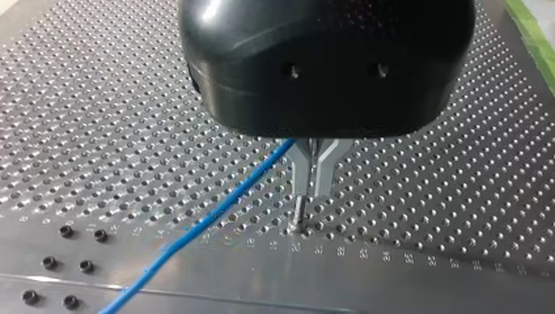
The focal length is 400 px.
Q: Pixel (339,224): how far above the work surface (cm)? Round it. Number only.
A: 0
